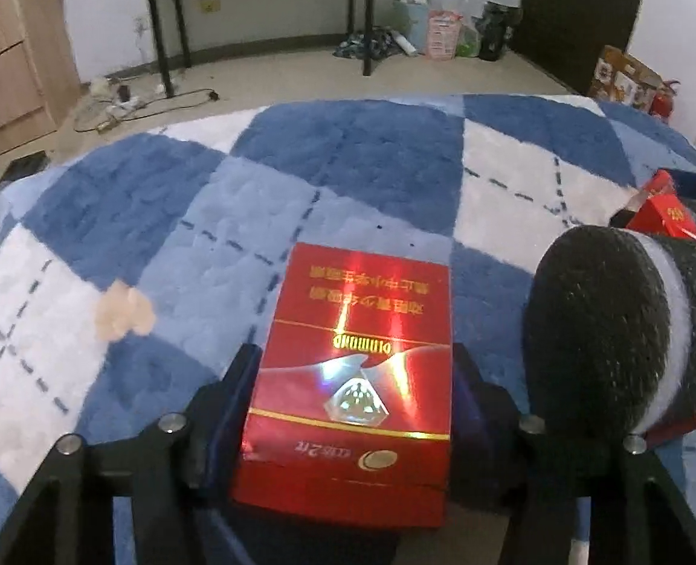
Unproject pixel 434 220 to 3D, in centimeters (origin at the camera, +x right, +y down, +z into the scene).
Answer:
(4.0, -2.9, 16.8)

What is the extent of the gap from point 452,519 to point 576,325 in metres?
0.073

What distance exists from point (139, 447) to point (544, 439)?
3.45 inches

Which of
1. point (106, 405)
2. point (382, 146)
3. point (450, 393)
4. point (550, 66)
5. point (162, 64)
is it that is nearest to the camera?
point (450, 393)

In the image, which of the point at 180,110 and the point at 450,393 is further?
the point at 180,110

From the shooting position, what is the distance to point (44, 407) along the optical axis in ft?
0.363

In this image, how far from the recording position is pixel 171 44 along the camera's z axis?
1403 mm

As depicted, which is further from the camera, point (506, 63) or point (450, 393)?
point (506, 63)

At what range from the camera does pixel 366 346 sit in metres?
0.098

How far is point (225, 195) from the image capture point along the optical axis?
0.174m

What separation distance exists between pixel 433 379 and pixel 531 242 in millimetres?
104

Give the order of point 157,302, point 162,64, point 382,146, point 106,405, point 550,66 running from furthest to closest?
point 550,66 → point 162,64 → point 382,146 → point 157,302 → point 106,405

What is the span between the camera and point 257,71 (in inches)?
55.43

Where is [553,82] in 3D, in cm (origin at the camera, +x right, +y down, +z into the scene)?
(111.8, -105.8, 158.0)

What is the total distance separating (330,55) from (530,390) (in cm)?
181.9

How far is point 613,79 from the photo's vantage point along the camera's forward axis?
0.908 metres

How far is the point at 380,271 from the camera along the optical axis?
0.364 feet

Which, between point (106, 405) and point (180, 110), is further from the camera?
point (180, 110)

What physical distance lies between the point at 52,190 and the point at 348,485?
0.236m

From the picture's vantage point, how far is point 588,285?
0.091 metres

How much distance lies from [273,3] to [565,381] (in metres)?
1.931

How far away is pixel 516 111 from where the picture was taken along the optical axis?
22.9 centimetres

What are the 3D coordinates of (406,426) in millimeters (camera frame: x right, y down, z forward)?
(14, 35, 86)
